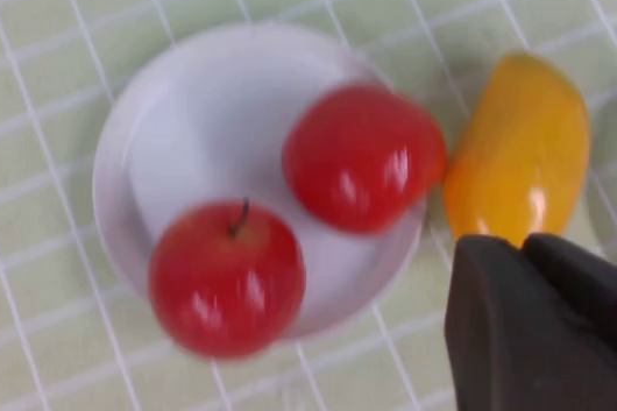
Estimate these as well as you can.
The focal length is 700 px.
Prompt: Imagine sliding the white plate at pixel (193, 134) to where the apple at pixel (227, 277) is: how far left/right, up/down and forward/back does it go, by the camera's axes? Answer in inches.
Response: 0.9 right, 2.6 down, 3.7 back

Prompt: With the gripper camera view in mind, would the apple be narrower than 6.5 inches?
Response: Yes.

